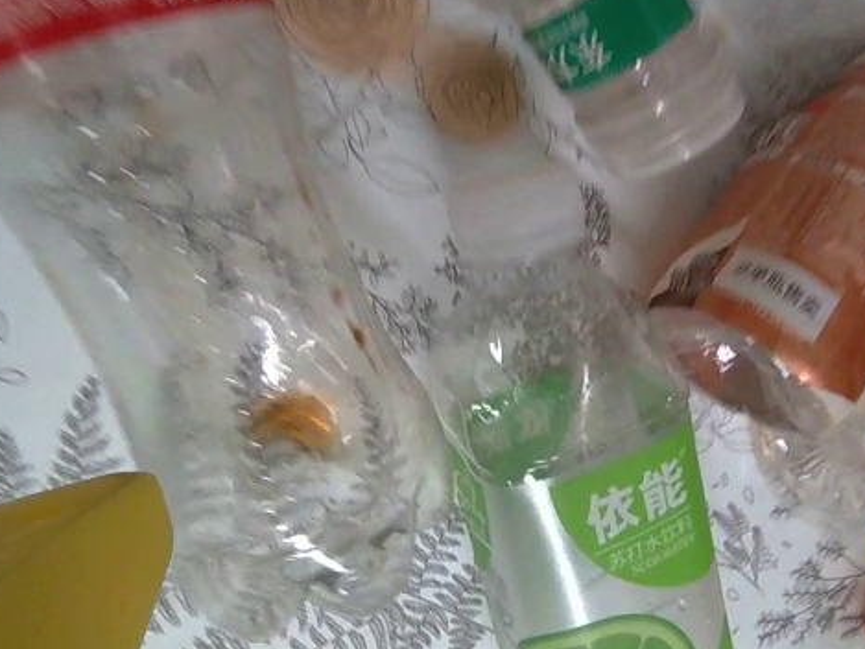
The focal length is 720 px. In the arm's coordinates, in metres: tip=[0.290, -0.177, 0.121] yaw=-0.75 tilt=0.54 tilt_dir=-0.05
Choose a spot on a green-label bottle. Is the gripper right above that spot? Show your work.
Green-label bottle: at (605, 535)
Where the gripper would land: (397, 376)
Offset right in the image ≈ 0.042 m
Offset up in the image ≈ -0.040 m
Image right, in the arm's axes = (cos(yaw), sin(yaw)) = (cos(-0.75), sin(-0.75)) = (0.732, -0.682)
Image up, in the arm's axes = (-sin(yaw), cos(yaw)) = (0.682, 0.732)
Move = offset right · image right + offset up · image up = 0.042 · (0.732, -0.682) + (-0.040) · (0.682, 0.732) = (0.003, -0.058) m
Target = tip + move = (0.290, -0.177) + (0.003, -0.058) = (0.293, -0.235) m
Length of the move = √(0.003² + (-0.058)²) = 0.058 m
Lined up (within 0.02 m)? 0.058 ≥ 0.02, so no
